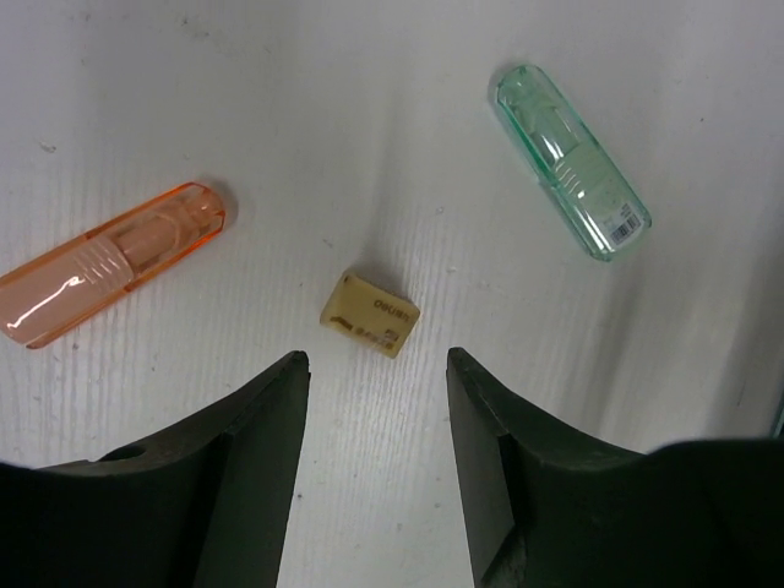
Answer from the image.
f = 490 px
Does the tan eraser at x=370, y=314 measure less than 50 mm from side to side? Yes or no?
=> Yes.
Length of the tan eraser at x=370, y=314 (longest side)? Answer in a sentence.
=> Along its longest axis, the tan eraser at x=370, y=314 measures 34 mm.
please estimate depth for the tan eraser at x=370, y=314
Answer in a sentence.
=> The tan eraser at x=370, y=314 has a depth from the camera of 183 mm.
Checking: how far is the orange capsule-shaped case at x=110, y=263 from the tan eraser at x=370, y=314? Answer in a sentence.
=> A string stretched from the orange capsule-shaped case at x=110, y=263 to the tan eraser at x=370, y=314 would measure 91 mm.
